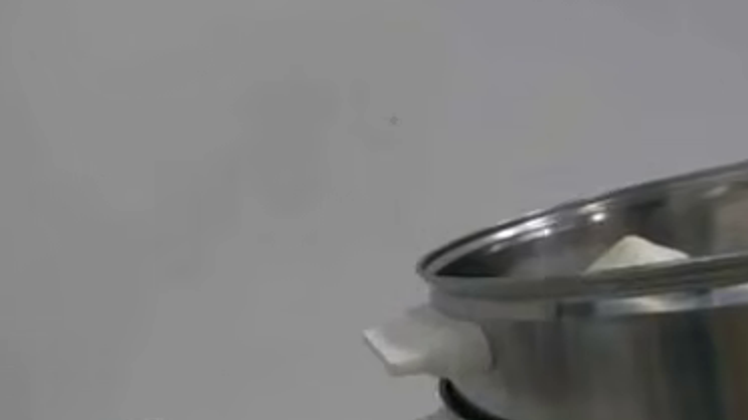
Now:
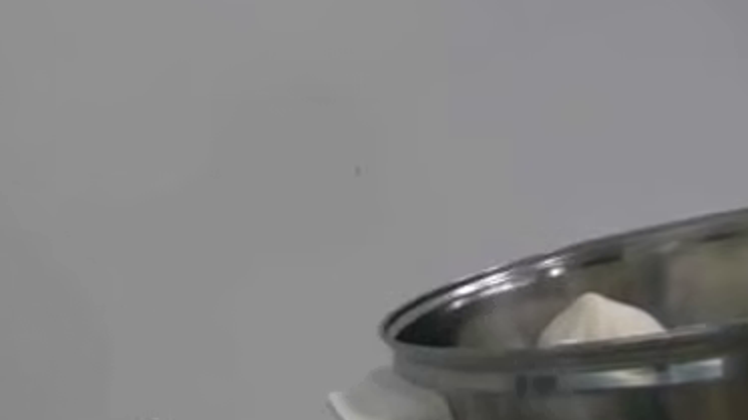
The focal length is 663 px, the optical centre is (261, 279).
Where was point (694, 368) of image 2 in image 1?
[736, 292]
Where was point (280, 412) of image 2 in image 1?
[315, 360]
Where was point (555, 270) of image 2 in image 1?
[598, 215]
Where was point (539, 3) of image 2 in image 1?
out of view
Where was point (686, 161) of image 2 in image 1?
[739, 109]
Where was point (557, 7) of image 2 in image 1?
out of view
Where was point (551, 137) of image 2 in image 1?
[597, 84]
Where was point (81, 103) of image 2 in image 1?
[120, 51]
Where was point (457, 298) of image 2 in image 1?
[497, 241]
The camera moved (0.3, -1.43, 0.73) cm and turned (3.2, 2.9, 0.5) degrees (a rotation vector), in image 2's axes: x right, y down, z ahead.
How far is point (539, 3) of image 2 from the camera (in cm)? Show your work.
In image 1: out of view, so can't triangulate
Estimated depth ~ 64.3 cm
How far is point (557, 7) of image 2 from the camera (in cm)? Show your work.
In image 1: out of view, so can't triangulate
Estimated depth ~ 64.4 cm
